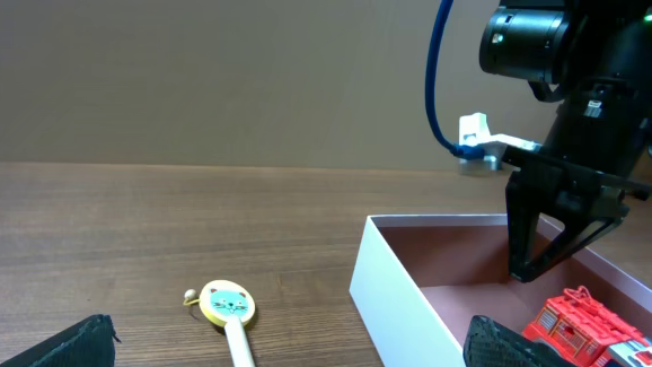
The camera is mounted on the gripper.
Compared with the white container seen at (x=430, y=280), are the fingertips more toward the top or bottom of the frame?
Bottom.

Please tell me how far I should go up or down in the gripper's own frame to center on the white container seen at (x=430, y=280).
16.8 centimeters down.

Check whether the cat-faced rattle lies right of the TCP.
No.

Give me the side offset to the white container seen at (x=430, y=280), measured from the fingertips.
14.4 centimeters right.

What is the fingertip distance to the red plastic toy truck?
28.5 centimeters.

